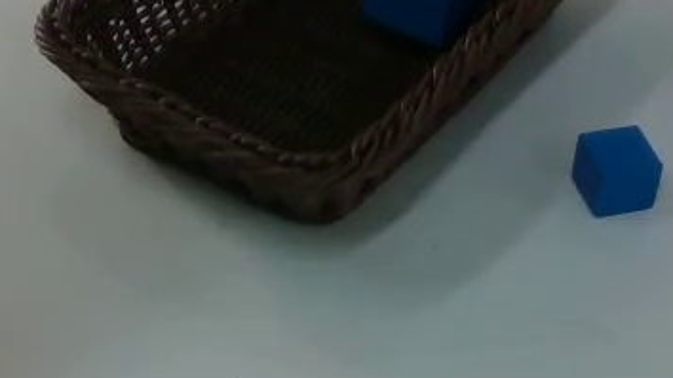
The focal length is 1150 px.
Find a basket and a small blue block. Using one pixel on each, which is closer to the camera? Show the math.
Basket: pixel (217, 33), depth ≈ 64.3 cm
Small blue block: pixel (618, 170), depth ≈ 53.4 cm
Compare the depths: 53.4 < 64.3
Closer: small blue block
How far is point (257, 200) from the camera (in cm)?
55.9
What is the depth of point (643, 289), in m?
0.520
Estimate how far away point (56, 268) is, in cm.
54.5
